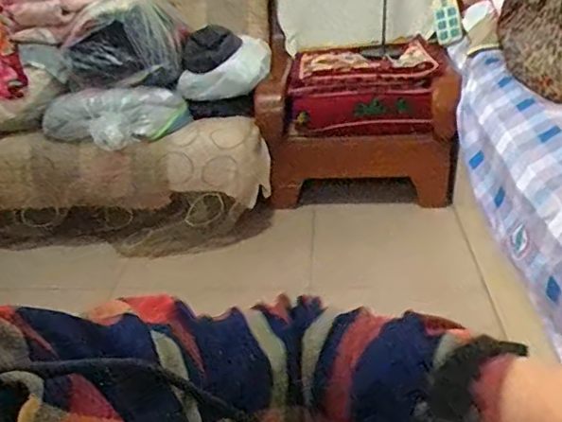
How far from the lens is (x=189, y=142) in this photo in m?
1.653

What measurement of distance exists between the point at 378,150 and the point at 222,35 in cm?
66.7

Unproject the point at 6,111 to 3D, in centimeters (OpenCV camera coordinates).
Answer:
(-79.4, -28.8, 162.2)

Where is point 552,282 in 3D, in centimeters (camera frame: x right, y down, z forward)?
(49.7, 13.1, 103.0)

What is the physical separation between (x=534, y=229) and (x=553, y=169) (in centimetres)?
13.8

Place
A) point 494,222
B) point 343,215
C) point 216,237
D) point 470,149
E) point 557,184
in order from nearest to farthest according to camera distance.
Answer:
point 557,184 → point 494,222 → point 470,149 → point 216,237 → point 343,215

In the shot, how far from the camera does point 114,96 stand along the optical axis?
164.9 cm

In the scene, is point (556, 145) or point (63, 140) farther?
point (63, 140)

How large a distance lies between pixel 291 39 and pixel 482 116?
0.857 m

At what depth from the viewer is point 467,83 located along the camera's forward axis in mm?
1760

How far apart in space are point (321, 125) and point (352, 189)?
0.275 metres

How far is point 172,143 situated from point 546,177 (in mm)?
995

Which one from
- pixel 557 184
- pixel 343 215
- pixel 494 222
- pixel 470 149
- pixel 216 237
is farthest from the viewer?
pixel 343 215

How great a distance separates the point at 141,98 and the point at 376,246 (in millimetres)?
949

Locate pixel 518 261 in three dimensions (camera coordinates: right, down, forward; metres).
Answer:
(0.511, 0.109, 1.210)

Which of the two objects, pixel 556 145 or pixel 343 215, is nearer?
pixel 556 145

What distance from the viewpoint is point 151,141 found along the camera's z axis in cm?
164.0

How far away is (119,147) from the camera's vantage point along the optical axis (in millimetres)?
1627

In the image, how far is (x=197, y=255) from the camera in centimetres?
185.1

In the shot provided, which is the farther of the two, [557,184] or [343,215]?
[343,215]

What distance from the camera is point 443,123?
1873 millimetres

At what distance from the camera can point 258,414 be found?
0.300 metres

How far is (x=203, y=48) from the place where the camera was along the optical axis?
6.086ft
